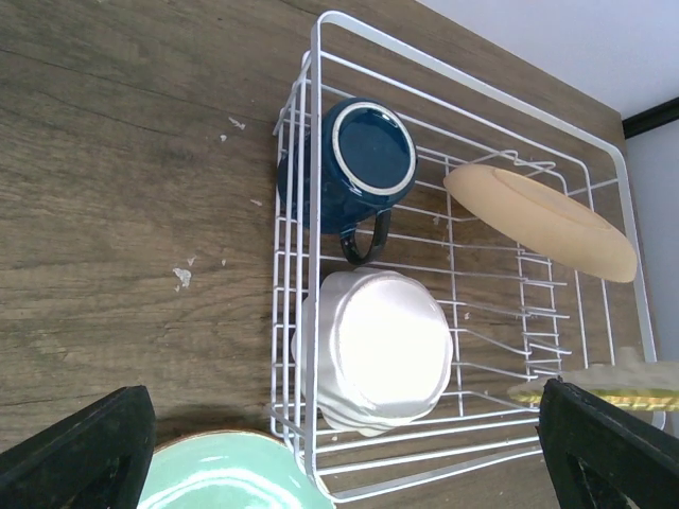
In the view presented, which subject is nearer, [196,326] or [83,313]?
[83,313]

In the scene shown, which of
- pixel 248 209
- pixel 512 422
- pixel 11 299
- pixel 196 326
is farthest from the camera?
pixel 512 422

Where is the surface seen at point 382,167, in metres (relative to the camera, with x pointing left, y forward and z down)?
(-0.028, 0.300, -0.066)

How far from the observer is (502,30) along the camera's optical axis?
57.1 centimetres

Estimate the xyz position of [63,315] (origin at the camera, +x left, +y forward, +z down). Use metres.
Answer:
(0.180, 0.264, 0.037)

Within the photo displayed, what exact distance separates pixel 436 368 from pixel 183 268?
21.3cm

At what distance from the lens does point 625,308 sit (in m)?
0.648

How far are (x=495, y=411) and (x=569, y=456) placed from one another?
390 millimetres

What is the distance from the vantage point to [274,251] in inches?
13.56

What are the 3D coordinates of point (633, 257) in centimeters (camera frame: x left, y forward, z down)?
(-25.9, 36.7, -0.1)

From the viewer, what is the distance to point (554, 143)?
24.68 inches

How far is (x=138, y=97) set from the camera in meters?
0.316

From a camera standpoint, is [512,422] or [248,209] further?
[512,422]

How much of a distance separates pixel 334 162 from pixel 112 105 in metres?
0.174

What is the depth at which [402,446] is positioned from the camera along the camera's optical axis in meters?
0.381

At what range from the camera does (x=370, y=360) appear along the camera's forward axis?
1.012ft

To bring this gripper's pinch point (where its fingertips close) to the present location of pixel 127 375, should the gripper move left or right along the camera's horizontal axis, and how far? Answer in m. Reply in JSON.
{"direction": "left", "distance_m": 0.146}

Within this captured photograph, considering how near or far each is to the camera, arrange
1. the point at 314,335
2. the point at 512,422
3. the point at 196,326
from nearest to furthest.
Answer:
the point at 314,335 < the point at 196,326 < the point at 512,422

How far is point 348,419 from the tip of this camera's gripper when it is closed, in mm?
231

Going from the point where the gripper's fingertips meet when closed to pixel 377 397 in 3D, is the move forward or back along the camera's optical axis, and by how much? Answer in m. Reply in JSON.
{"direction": "forward", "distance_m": 0.208}

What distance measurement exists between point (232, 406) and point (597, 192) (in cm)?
65.0

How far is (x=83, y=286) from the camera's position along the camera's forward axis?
273 millimetres

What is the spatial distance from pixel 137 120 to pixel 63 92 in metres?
0.049

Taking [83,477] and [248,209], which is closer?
[83,477]

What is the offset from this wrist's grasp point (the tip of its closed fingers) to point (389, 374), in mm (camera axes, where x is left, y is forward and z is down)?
(-34, 219, 53)

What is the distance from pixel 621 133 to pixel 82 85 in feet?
2.789

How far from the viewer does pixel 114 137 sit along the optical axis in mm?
301
